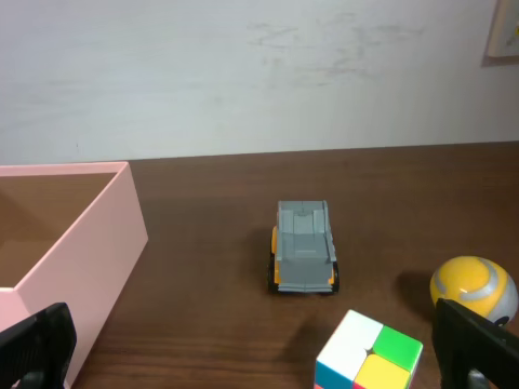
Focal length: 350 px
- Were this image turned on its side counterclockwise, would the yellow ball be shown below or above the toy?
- above
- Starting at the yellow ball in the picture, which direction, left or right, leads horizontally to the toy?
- left
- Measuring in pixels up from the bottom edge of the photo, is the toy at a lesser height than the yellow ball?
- yes
